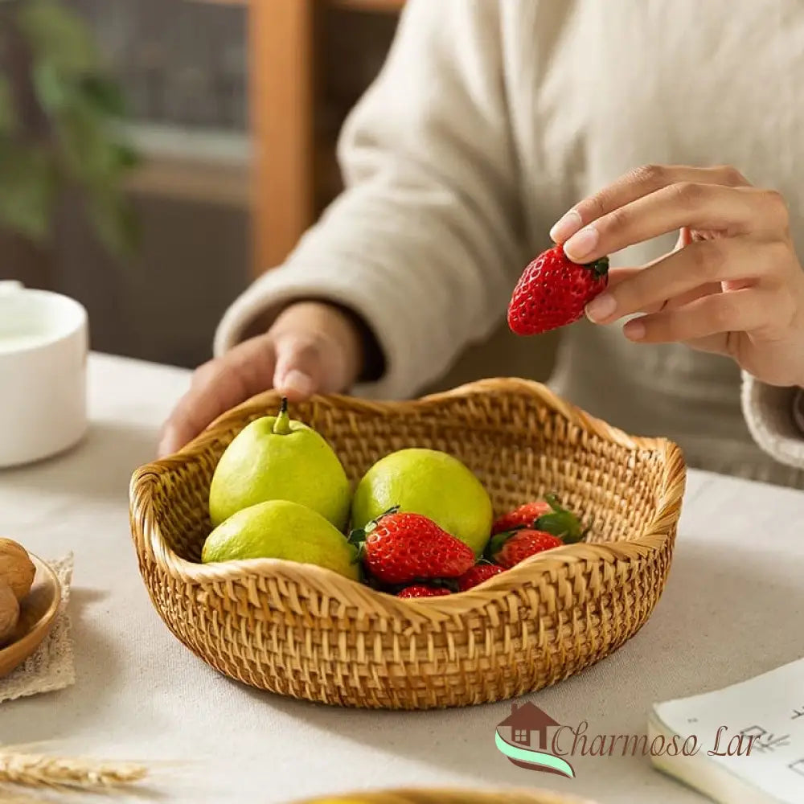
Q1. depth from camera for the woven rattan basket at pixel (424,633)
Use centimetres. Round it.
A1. about 80 cm

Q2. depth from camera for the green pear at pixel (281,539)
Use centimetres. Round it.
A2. about 84 cm

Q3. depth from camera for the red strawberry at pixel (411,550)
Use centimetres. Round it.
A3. about 84 cm

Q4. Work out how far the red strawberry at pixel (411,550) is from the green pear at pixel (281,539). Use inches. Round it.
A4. about 2 in

